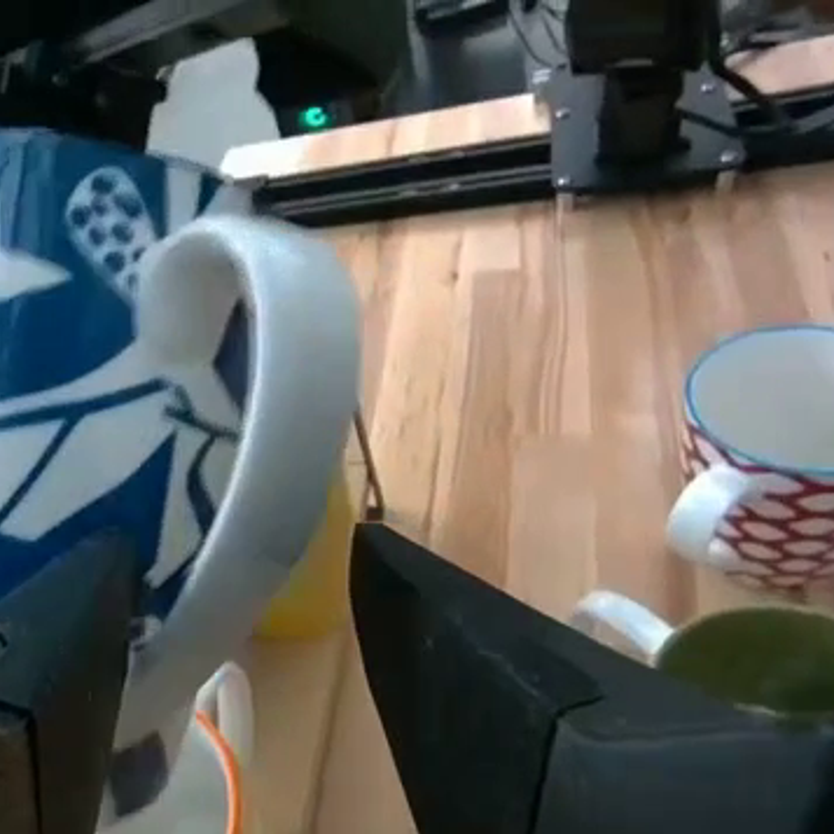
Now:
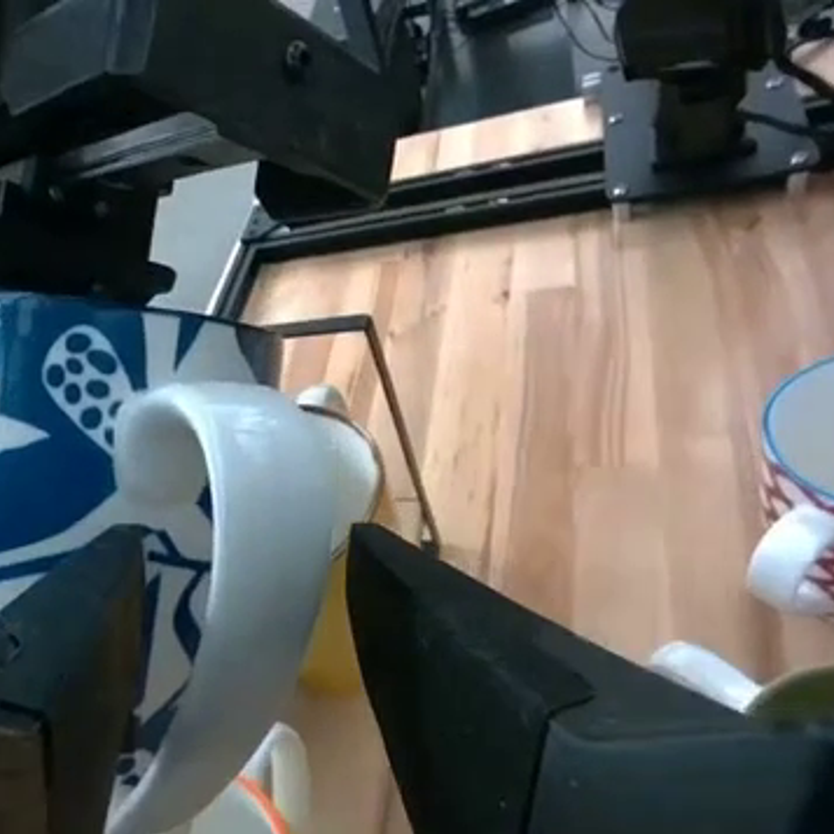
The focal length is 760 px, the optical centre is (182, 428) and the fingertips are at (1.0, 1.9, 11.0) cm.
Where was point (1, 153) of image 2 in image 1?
[3, 42]
